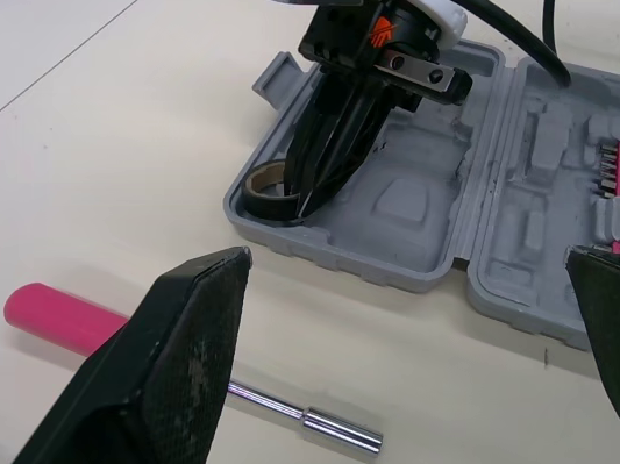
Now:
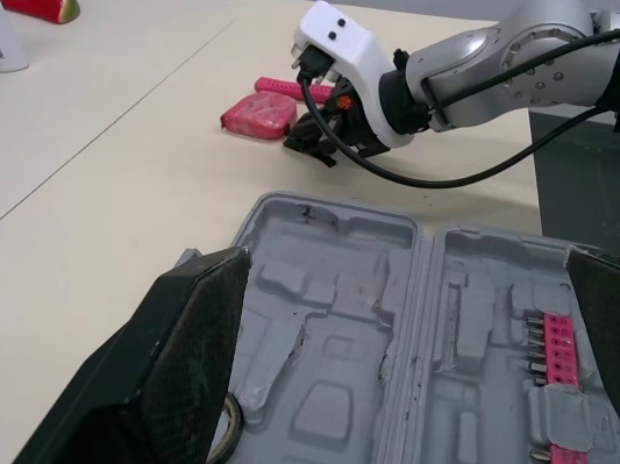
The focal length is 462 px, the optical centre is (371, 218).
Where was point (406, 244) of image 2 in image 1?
[485, 76]
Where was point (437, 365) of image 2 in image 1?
[511, 173]
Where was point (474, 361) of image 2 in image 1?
[546, 173]
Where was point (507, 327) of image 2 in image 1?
[580, 152]
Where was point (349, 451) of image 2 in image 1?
[425, 231]
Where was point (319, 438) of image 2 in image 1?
[398, 219]
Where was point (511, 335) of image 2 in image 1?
[583, 159]
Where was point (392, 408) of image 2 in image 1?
[468, 198]
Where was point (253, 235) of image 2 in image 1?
hidden
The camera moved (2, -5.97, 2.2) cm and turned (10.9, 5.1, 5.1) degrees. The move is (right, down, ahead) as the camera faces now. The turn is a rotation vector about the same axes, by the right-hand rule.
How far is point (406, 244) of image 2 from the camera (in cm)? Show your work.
Match in image 1: (485, 76)
Lens distortion: small
With the camera's turn undone = (485, 76) rotated by (-10.9, -5.1, -5.1) degrees = (430, 162)
Parallax in y = 162 − 244 = -82 px
Pixels from centre = 162 − 218 = -56 px
Depth = (focal length × move down − pixels from centre × move ahead) / parallax = (462 × (-5.97) − (-56) × 2.2) / (-82) = (-2758.14 − (-123.2)) / (-82) = -2634.94 / (-82) = 32.1 cm
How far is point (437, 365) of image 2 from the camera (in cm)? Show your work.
Match in image 1: (511, 173)
Lens distortion: small
With the camera's turn undone = (511, 173) rotated by (-10.9, -5.1, -5.1) degrees = (466, 251)
Parallax in y = 251 − 365 = -114 px
Pixels from centre = 251 − 218 = 33 px
Depth = (focal length × move down − pixels from centre × move ahead) / parallax = (462 × (-5.97) − 33 × 2.2) / (-114) = (-2758.14 − 72.6) / (-114) = -2830.74 / (-114) = 24.8 cm
